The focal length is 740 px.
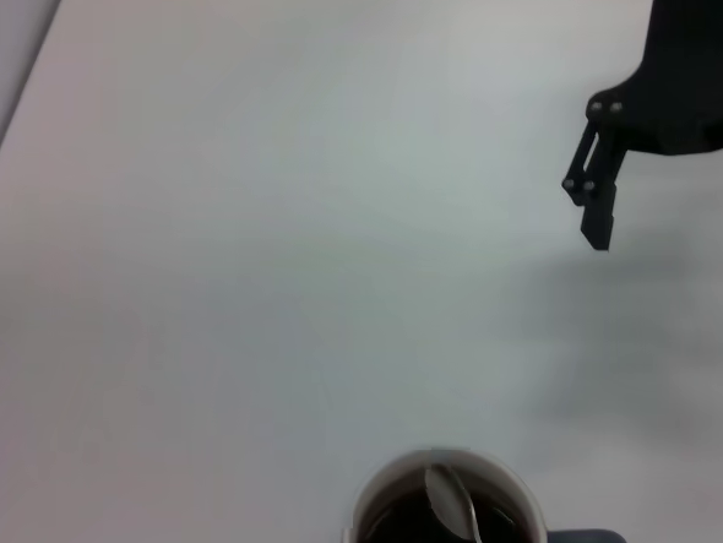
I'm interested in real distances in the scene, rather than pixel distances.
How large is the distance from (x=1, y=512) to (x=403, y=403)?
23.4 centimetres

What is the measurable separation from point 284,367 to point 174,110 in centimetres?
26.0

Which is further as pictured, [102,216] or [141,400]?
[102,216]

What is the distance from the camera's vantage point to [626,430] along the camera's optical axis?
39.9 cm

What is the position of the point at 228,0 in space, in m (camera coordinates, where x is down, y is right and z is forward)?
(-0.244, -0.120, 0.676)

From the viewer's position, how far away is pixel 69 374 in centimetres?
46.6

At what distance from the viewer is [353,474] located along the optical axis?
0.405 meters

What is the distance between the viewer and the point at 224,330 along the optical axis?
470 millimetres

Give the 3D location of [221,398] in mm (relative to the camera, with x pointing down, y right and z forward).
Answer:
(76, -83, 443)

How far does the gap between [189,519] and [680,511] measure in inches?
9.91

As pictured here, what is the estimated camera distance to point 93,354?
47.2 centimetres

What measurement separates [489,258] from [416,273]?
1.88 inches

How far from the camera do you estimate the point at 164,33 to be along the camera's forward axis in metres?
0.659

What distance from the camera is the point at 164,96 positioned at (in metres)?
0.611

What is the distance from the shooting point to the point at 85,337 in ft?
1.575

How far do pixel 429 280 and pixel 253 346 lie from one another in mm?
118

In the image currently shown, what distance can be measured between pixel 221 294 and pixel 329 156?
136 millimetres

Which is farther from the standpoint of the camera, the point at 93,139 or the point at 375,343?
the point at 93,139

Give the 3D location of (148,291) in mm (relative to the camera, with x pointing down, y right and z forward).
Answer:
(13, -142, 496)

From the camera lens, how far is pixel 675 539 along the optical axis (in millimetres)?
366

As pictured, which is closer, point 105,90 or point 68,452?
point 68,452
